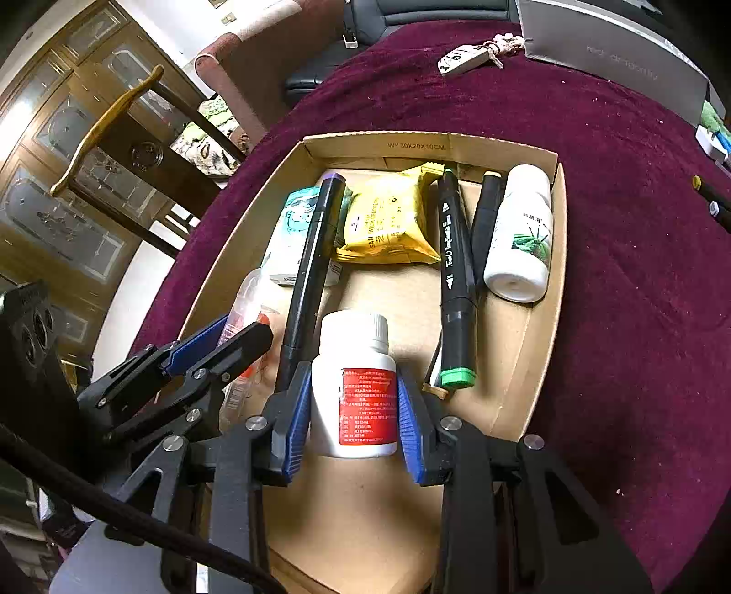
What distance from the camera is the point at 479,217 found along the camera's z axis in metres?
0.144

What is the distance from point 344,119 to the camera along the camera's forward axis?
25.8 centimetres

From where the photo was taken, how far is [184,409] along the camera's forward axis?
9.9 centimetres

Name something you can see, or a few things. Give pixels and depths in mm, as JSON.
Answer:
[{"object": "red label", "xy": [354, 393], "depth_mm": 92}, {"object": "white bottle", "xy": [521, 238], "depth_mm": 113}, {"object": "yellow snack pack", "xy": [389, 220], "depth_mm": 148}]

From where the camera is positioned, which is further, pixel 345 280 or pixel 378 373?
pixel 345 280

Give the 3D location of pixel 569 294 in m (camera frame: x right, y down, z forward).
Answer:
(0.123, -0.003, 0.125)

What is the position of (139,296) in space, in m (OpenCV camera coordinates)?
(-1.627, -0.025, 1.719)

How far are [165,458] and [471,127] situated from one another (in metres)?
0.286

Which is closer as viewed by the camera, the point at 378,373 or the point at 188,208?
the point at 378,373

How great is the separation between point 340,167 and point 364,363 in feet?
0.620

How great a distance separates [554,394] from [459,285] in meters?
0.078

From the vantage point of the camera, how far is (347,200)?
180 millimetres

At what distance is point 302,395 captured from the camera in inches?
3.67

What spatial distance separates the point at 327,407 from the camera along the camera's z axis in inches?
3.65

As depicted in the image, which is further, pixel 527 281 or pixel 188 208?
pixel 188 208

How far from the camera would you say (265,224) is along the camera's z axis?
0.686 ft

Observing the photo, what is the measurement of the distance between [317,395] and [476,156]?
0.165m

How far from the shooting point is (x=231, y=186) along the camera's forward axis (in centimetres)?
28.0
